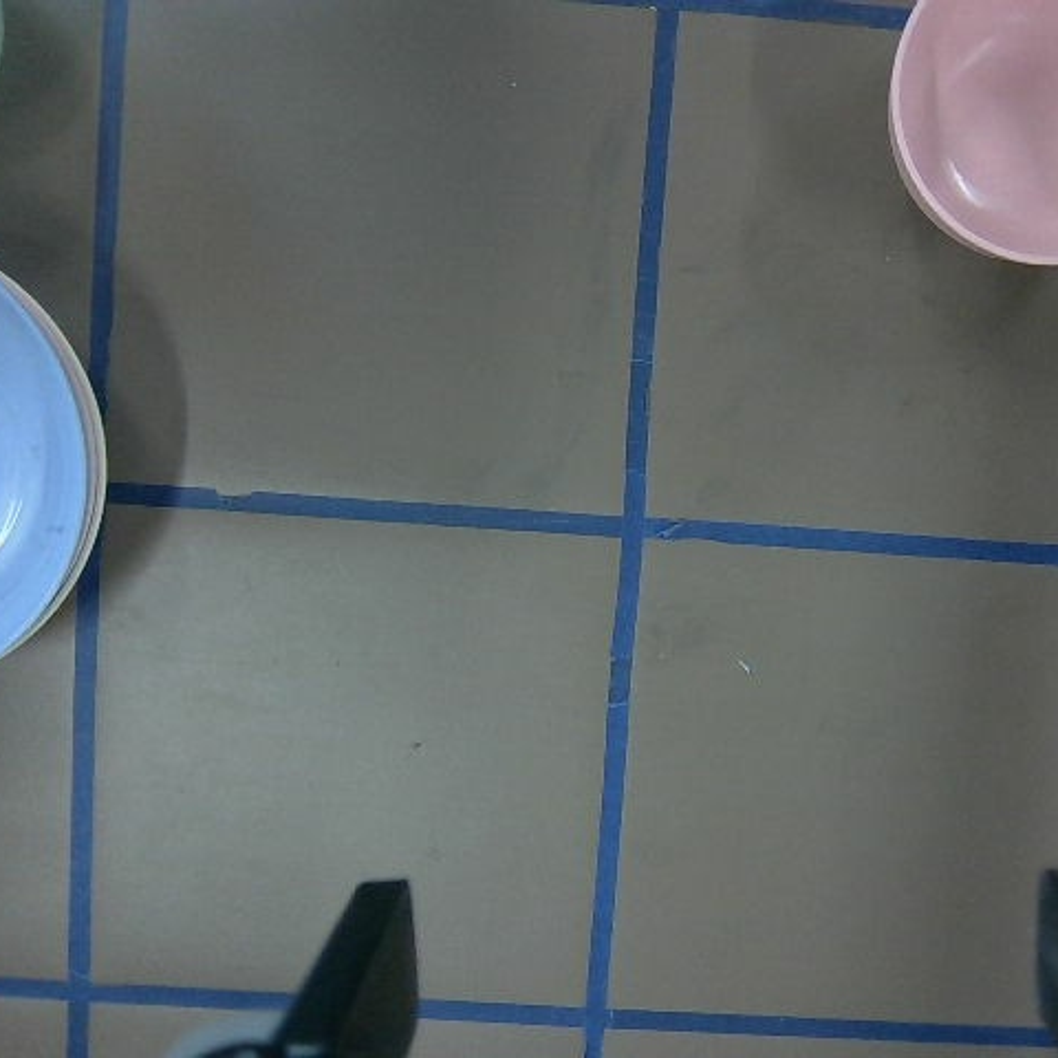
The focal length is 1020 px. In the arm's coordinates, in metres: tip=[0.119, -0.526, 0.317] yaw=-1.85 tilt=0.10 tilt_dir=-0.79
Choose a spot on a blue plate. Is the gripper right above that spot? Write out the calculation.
Blue plate: at (9, 430)
Where the gripper would land: (642, 644)
Error right in the picture ≈ -0.280 m
Error up in the picture ≈ 0.105 m
Picture right, in the arm's axes = (cos(yaw), sin(yaw)) = (cos(-1.85), sin(-1.85)) = (-0.276, -0.961)
Picture up, in the arm's axes = (-sin(yaw), cos(yaw)) = (0.961, -0.276)
Move = error right × picture right + error up × picture up = -0.280 × (-0.276, -0.961) + 0.105 × (0.961, -0.276) = (0.178, 0.240) m
Goal = tip + move = (0.119, -0.526) + (0.178, 0.240) = (0.297, -0.286) m
Distance to move = √(0.178² + 0.240²) = 0.299 m
Lined up (within 0.02 m)? 0.299 ≥ 0.02, so no
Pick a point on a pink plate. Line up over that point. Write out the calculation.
Pink plate: at (1048, 120)
Where the gripper would land: (642, 644)
Error right in the picture ≈ 0.189 m
Error up in the picture ≈ 0.236 m
Picture right, in the arm's axes = (cos(yaw), sin(yaw)) = (cos(-1.85), sin(-1.85)) = (-0.276, -0.961)
Picture up, in the arm's axes = (-sin(yaw), cos(yaw)) = (0.961, -0.276)
Move = error right × picture right + error up × picture up = 0.189 × (-0.276, -0.961) + 0.236 × (0.961, -0.276) = (0.175, -0.247) m
Goal = tip + move = (0.119, -0.526) + (0.175, -0.247) = (0.294, -0.773) m
Distance to move = √(0.175² + (-0.247)²) = 0.303 m
Lined up to begin with (within 0.02 m)? 0.303 ≥ 0.02, so no
